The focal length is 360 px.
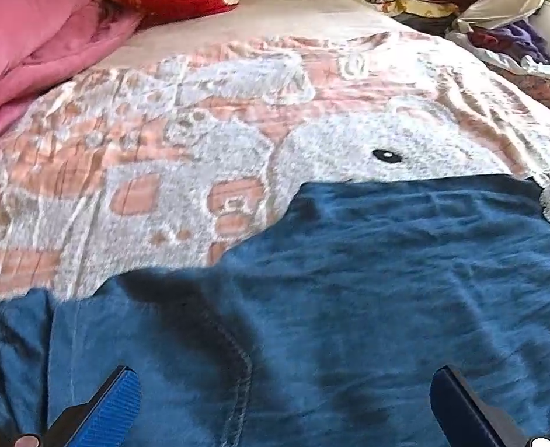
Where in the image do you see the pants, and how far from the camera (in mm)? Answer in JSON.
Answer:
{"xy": [330, 344], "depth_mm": 195}

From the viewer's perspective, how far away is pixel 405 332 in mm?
199

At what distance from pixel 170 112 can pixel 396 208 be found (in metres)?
0.28

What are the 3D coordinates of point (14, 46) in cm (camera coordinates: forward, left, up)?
(42.7, 42.7, 31.2)

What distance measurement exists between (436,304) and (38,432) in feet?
0.79

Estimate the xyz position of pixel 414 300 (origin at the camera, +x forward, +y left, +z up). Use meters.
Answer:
(0.213, -0.089, -0.047)

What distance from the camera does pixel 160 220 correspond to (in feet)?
0.93

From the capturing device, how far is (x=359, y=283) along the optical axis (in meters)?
0.22

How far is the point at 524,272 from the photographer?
0.733 ft

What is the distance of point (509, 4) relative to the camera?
115.0 cm

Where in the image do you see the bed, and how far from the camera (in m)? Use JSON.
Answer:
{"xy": [178, 175], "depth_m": 0.323}

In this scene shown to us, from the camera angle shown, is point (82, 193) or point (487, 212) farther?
point (82, 193)

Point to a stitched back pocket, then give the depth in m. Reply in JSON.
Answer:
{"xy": [190, 397], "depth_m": 0.175}

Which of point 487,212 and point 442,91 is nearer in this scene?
point 487,212

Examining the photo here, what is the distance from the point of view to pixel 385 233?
244 millimetres

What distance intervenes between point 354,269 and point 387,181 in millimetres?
122

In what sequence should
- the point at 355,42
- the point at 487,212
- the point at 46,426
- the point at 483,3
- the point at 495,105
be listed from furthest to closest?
the point at 483,3, the point at 355,42, the point at 495,105, the point at 487,212, the point at 46,426

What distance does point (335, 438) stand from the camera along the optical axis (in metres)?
0.16

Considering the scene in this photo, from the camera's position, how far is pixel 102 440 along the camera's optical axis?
0.245 feet

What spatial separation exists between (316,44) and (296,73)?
0.18 meters
